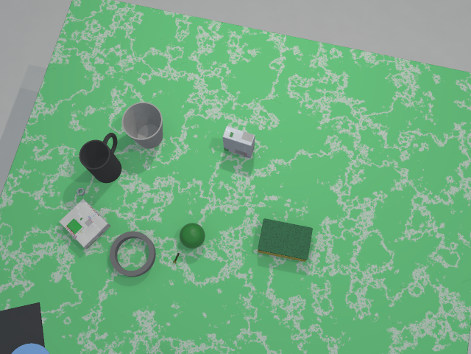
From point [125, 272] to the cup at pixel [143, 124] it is thirty-five centimetres.
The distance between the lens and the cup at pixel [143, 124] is one hundred twenty-seven centimetres.
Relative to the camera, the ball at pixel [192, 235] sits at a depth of one hundred fifteen centimetres.
